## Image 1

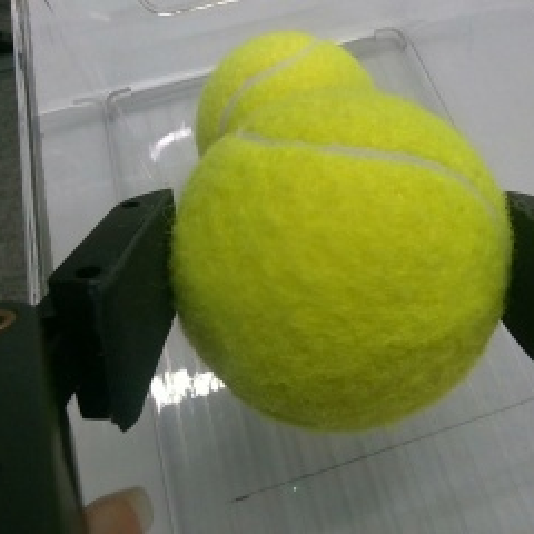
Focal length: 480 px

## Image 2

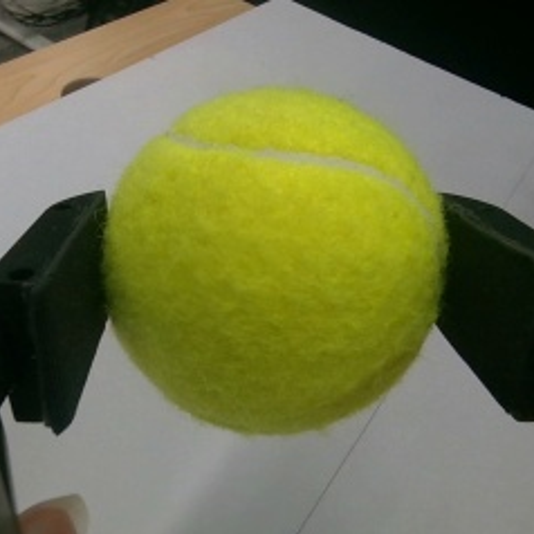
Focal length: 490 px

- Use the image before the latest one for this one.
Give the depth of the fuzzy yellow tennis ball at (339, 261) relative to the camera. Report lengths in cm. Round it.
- That's 8 centimeters.
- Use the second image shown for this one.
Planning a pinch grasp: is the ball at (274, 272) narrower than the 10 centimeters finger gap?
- yep
